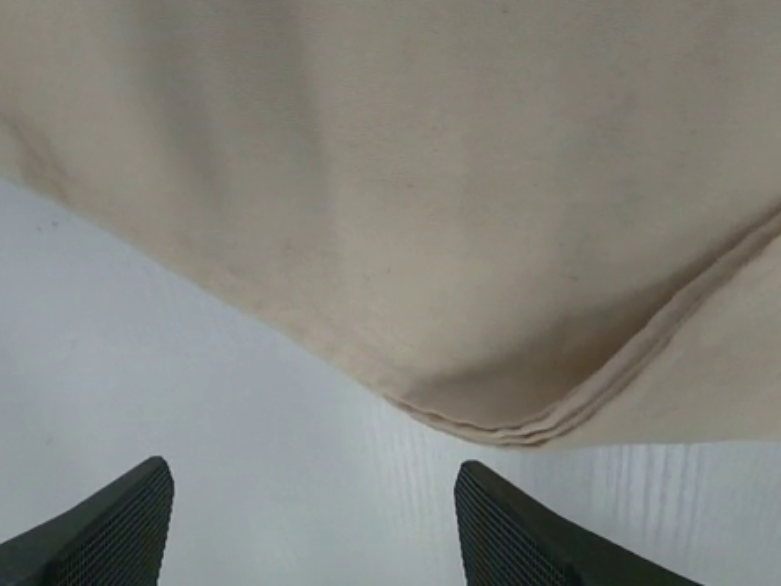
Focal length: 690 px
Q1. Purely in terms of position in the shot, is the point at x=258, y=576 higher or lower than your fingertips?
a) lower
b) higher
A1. a

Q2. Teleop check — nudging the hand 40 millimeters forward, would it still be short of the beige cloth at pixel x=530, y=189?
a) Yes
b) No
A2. a

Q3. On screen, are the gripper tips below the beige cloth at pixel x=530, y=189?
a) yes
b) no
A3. a

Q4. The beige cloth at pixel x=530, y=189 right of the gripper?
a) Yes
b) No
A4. a

